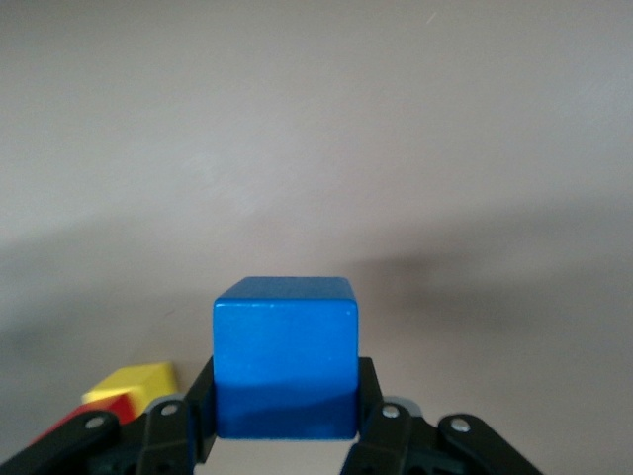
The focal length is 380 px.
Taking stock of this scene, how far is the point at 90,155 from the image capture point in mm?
339

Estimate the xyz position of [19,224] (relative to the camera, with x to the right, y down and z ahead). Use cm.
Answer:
(-28.1, -1.4, 35.5)

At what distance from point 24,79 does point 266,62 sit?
221 millimetres

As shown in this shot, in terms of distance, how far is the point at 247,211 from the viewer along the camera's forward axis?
329 mm

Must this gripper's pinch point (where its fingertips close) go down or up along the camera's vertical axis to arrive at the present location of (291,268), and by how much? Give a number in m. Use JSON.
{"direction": "up", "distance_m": 0.034}

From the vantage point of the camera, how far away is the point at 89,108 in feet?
1.097

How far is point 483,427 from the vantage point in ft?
0.349

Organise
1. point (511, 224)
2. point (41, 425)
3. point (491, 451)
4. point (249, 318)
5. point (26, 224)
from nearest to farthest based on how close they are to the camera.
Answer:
1. point (491, 451)
2. point (249, 318)
3. point (511, 224)
4. point (26, 224)
5. point (41, 425)

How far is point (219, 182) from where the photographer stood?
0.329 m

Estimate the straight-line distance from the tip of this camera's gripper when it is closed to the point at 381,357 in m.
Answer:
0.185

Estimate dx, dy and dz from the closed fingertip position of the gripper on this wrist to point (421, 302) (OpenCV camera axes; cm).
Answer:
(9.7, -0.6, 15.9)

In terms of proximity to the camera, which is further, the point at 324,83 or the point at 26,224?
the point at 26,224

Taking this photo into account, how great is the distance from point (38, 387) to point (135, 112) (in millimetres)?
285

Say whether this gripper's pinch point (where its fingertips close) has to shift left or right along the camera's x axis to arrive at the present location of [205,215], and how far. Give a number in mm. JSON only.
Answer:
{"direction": "left", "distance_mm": 89}

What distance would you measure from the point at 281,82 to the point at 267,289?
0.730 ft

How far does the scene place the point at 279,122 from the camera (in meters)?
0.318

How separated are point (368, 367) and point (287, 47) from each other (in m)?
0.267

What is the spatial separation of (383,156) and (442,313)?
140mm

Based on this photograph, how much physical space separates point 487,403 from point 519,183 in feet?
0.615

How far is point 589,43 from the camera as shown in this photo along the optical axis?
285mm

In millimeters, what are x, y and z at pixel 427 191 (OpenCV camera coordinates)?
(88, -39, 311)

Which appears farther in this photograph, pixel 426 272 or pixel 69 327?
pixel 69 327

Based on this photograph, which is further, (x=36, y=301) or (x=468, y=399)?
(x=36, y=301)

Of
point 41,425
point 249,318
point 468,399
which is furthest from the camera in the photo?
point 41,425

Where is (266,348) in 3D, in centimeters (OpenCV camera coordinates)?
(-1.7, 3.6, 12.6)

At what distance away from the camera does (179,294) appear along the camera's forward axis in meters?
0.345

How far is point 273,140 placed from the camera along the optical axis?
1.050 feet
